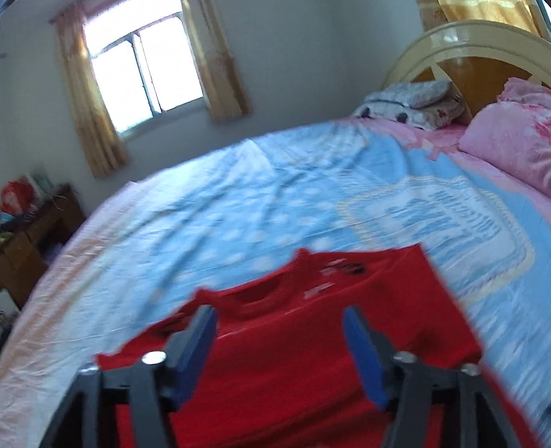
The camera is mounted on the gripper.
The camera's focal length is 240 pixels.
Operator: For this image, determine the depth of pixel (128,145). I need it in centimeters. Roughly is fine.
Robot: 177 cm
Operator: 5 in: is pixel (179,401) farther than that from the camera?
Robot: no
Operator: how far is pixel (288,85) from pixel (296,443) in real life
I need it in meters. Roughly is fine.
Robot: 2.15 m
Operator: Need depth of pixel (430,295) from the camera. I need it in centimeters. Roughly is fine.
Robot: 20 cm
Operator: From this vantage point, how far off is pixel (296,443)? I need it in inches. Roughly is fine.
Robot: 5 in
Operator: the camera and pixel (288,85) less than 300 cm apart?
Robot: yes
